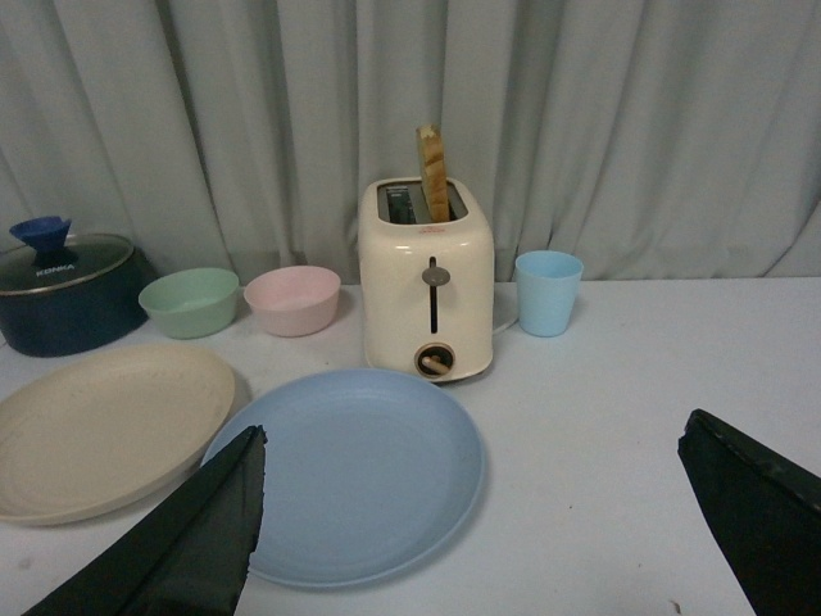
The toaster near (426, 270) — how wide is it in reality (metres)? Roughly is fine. 0.12
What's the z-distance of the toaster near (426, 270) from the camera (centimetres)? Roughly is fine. 44
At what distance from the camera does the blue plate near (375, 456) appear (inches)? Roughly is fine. 17
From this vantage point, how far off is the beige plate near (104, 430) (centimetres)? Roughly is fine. 47
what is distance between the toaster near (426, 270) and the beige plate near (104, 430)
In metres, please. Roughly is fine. 0.33
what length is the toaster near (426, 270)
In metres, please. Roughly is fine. 0.18
